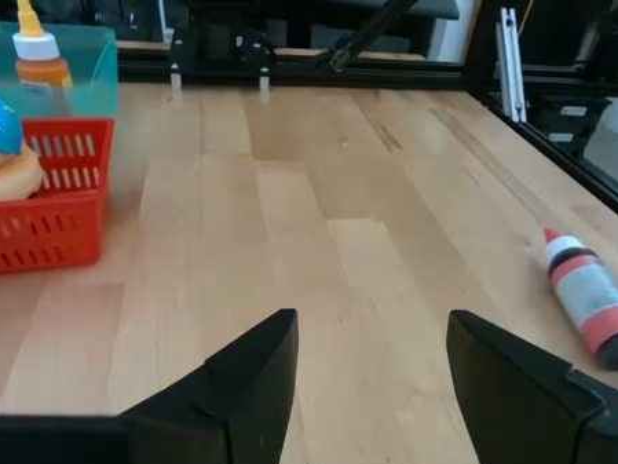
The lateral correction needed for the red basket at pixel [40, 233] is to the left.
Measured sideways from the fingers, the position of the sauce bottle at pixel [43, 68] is 231 mm left.
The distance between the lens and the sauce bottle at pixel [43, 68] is 337 mm.
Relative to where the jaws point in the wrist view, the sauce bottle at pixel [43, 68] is 73 mm up.
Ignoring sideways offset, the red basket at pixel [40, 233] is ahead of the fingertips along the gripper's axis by 149 mm.
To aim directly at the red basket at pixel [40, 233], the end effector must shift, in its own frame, down.
